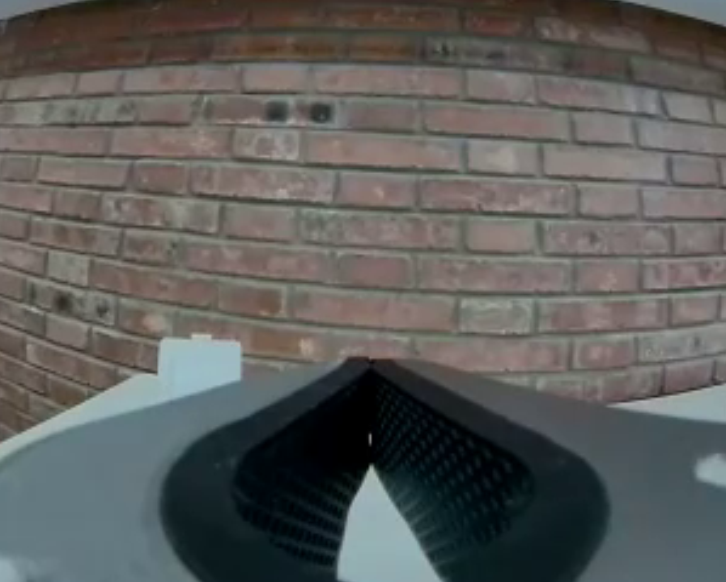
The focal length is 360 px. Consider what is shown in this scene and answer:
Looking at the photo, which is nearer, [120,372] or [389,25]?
[389,25]

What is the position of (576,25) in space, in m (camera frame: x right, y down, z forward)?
(0.365, -0.417, 0.446)

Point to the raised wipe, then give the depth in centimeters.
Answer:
(197, 360), 37.9 centimeters

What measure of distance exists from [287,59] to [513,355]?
57.0 centimetres

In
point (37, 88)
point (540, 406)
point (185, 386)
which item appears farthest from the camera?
point (37, 88)

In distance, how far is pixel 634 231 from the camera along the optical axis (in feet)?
1.622

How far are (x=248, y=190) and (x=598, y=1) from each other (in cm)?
68.2

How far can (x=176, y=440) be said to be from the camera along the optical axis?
74mm

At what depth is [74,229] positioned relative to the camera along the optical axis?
1.808 ft

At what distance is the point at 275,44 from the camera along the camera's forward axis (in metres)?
0.483

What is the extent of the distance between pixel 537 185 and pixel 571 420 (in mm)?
499

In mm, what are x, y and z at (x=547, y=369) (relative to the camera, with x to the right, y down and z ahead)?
(272, 127, 532)

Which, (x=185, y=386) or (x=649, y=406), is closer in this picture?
(x=185, y=386)

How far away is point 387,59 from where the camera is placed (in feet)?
1.567

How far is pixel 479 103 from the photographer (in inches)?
19.01

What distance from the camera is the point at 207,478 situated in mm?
63

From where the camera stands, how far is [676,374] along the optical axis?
1.714 feet
